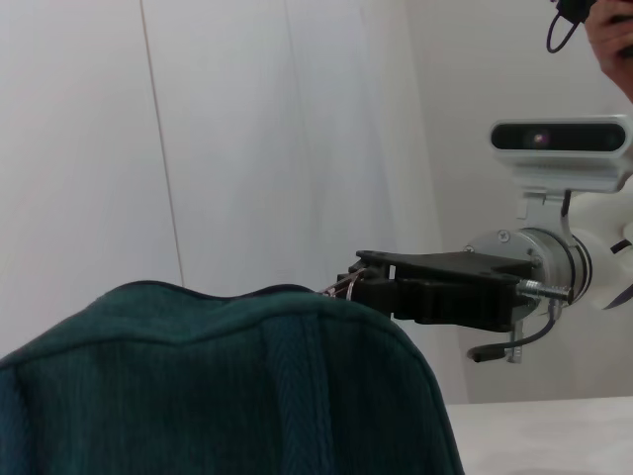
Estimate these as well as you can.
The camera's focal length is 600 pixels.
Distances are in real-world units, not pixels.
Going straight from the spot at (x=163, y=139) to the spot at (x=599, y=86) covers 1.19 m.
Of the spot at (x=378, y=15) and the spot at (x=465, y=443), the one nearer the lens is the spot at (x=465, y=443).
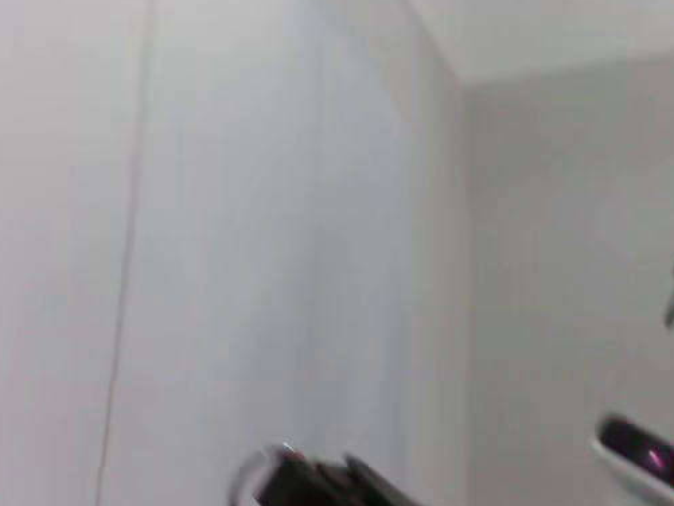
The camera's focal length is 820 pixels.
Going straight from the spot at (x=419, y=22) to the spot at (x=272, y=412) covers 0.95 m.
